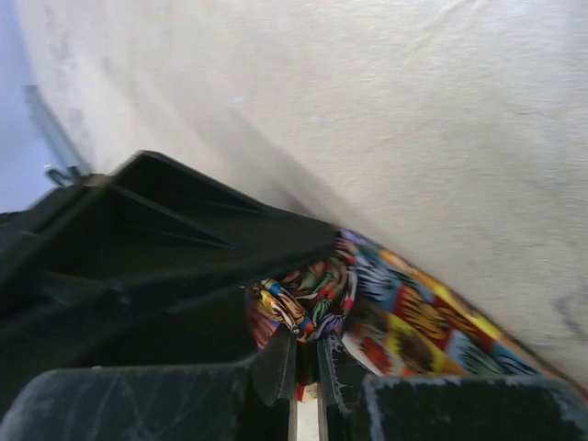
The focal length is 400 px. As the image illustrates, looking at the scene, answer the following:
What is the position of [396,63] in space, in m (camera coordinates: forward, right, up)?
(0.113, 0.029, 0.045)

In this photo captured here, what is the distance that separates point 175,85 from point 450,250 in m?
0.185

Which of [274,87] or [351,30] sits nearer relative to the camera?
[351,30]

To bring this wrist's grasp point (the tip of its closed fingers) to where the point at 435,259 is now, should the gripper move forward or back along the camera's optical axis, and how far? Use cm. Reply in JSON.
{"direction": "back", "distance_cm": 2.0}

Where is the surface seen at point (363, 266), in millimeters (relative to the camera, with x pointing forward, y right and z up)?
(145, 25, -17)

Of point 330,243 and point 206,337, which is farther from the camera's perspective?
point 206,337

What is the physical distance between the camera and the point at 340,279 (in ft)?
0.474

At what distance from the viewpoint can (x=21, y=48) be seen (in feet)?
1.979

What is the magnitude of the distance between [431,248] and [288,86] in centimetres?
8.2

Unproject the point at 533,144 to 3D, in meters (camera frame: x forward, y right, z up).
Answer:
(0.090, 0.056, 0.018)

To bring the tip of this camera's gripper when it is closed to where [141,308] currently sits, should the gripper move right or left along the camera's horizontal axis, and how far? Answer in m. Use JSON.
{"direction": "left", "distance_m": 0.050}

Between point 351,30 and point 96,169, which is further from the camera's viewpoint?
point 96,169

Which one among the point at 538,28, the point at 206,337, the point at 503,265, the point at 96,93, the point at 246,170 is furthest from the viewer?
the point at 96,93

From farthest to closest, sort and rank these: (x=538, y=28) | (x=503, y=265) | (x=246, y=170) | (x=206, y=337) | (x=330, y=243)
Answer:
(x=246, y=170), (x=206, y=337), (x=330, y=243), (x=503, y=265), (x=538, y=28)

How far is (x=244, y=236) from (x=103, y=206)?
49 mm

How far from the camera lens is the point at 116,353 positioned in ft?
0.524

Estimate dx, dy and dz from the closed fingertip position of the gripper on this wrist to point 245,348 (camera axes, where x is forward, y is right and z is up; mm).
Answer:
(19, -25, -15)

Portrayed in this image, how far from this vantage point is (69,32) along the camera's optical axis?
1.244 feet

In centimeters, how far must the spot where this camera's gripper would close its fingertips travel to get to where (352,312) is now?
2.0

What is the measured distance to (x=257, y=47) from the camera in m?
0.162

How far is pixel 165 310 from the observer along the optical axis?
0.124 metres

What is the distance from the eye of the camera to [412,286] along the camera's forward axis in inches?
5.12

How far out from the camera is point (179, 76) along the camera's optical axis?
227 millimetres

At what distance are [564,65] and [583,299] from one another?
5.5 cm

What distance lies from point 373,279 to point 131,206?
0.089m

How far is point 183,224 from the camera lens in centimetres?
14.0

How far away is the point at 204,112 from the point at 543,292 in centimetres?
17.9
